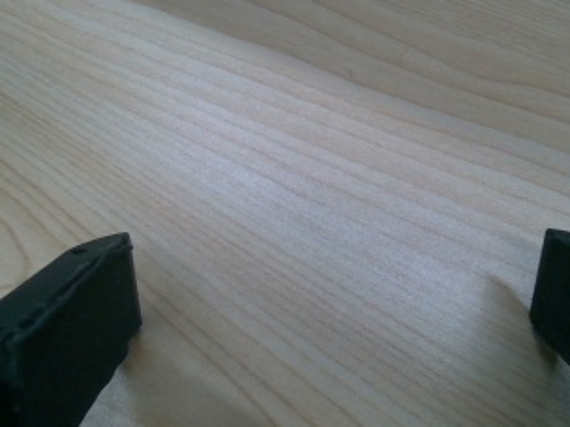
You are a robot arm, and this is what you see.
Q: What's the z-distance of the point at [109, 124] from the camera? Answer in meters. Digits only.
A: 0.130
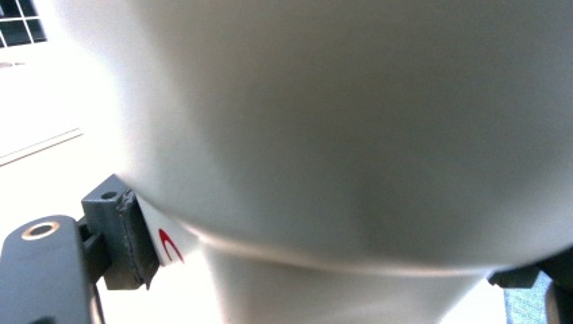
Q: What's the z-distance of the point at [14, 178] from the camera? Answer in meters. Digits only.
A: 0.189
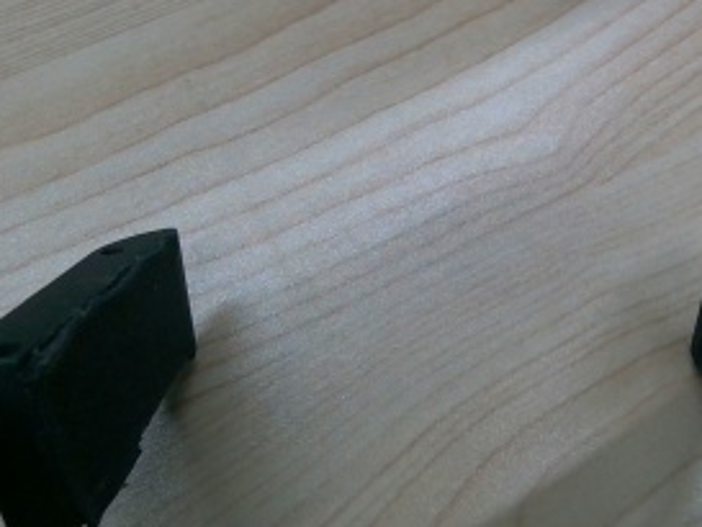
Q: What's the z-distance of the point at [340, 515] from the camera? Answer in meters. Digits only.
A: 0.089
